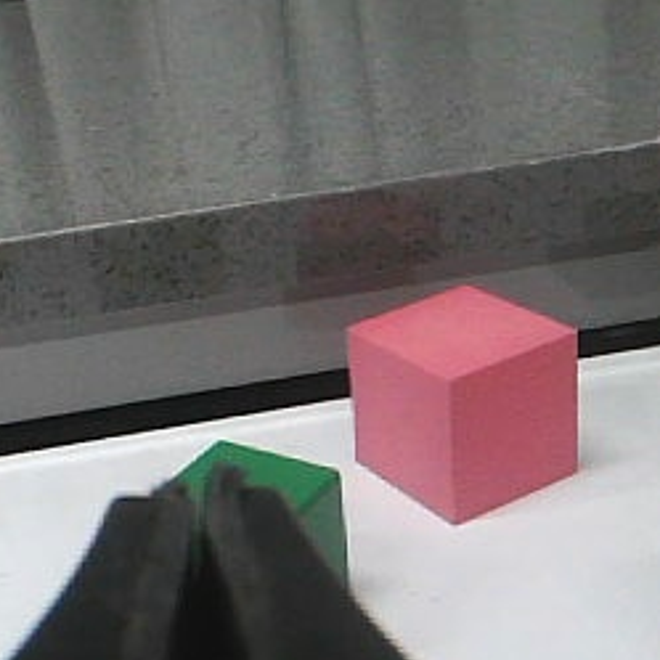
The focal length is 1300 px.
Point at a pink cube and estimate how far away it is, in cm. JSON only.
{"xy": [465, 380], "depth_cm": 45.1}
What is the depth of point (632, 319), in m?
0.58
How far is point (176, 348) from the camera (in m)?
0.56
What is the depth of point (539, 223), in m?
0.55
